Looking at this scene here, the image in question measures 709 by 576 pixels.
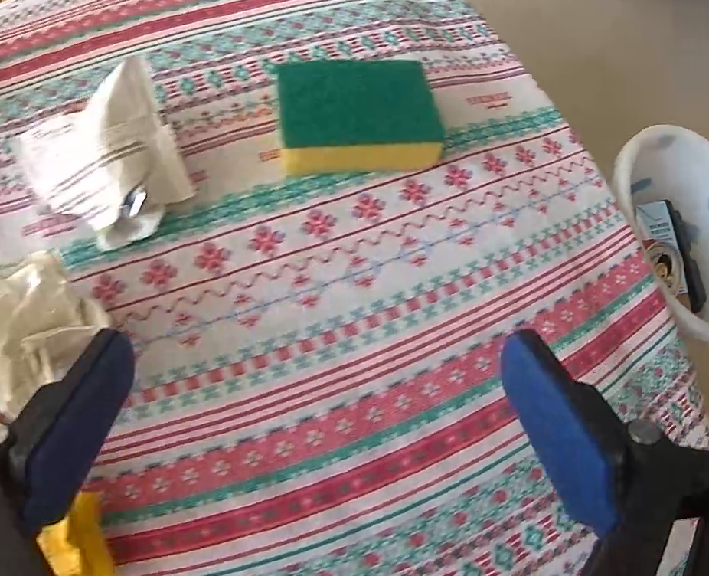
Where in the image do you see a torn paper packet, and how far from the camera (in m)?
[107,153], 0.195 m

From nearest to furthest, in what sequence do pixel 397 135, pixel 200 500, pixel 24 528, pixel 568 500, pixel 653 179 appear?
pixel 24 528
pixel 568 500
pixel 200 500
pixel 397 135
pixel 653 179

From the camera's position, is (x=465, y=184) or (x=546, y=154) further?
(x=546, y=154)

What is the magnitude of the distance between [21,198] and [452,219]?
0.25m

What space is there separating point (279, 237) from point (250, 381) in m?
0.07

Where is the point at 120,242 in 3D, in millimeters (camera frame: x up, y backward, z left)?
(20, -217, 118)

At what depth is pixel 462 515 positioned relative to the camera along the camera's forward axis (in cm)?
19.9

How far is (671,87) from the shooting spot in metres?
0.83

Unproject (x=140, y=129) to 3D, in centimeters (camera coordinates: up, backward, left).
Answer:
(7.5, -20.3, 10.4)

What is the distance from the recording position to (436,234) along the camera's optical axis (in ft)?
0.81

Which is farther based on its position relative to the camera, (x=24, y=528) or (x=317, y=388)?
(x=317, y=388)

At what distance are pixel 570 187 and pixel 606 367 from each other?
4.66 inches

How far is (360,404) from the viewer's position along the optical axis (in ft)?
0.70

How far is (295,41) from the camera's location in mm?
282

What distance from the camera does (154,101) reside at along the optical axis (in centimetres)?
20.6

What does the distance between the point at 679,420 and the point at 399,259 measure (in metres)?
0.21

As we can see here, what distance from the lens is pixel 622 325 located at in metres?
0.25

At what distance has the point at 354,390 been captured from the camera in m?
0.21
